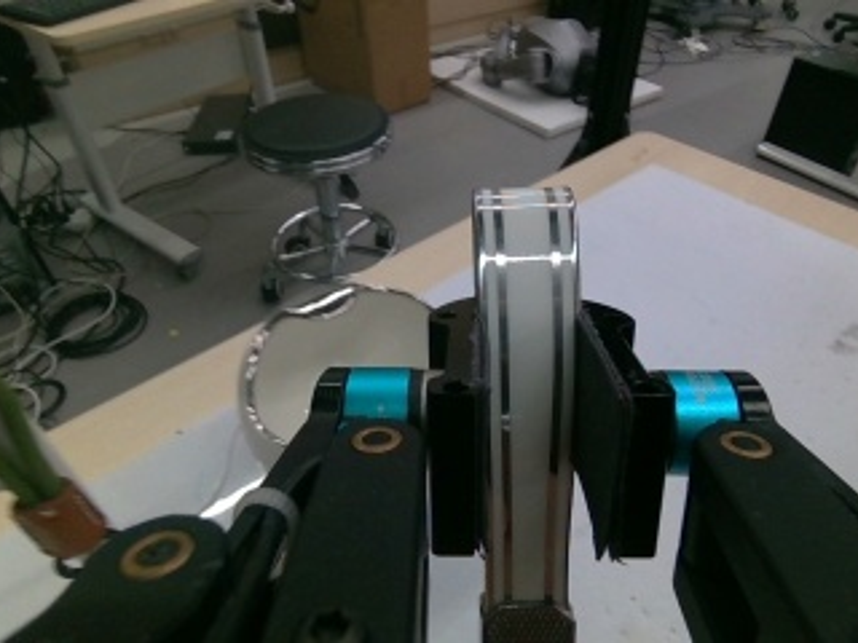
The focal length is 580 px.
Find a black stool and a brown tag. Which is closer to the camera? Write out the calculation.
Black stool: at (312, 135), depth ≈ 119.0 cm
Brown tag: at (65, 521), depth ≈ 22.4 cm
Comparison: 22.4 < 119.0
Closer to the camera: brown tag
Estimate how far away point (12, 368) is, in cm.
129.9
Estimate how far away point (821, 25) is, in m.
3.35
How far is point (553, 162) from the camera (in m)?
2.08
